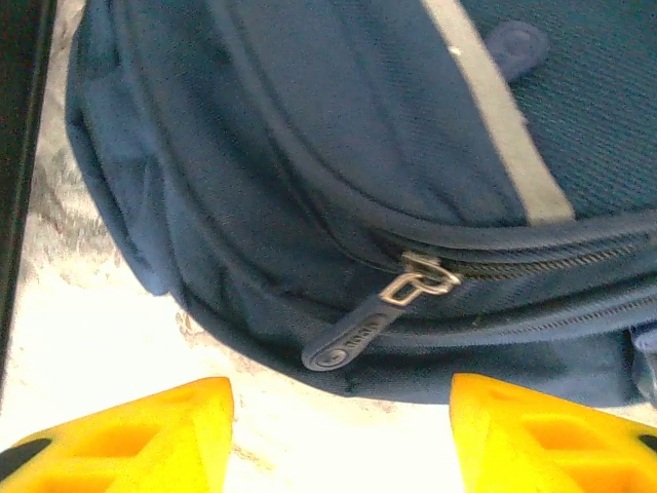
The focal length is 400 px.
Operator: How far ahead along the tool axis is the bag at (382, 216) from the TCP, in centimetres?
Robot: ~1.3 centimetres
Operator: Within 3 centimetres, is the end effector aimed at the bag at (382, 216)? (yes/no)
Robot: no
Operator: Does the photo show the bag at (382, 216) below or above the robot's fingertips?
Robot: above
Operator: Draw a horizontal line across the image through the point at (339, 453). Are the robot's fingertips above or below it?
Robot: above
